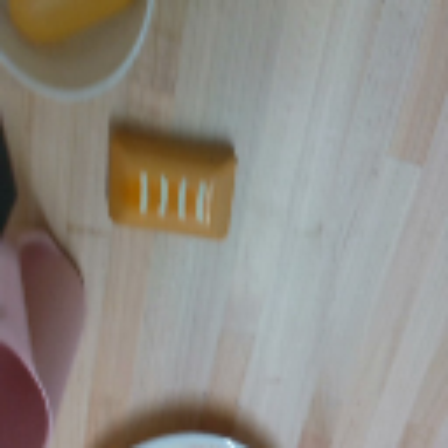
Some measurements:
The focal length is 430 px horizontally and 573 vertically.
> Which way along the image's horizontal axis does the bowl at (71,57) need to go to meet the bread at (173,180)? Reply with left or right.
right
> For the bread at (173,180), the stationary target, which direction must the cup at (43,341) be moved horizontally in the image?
right
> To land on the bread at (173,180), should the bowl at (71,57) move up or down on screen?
down
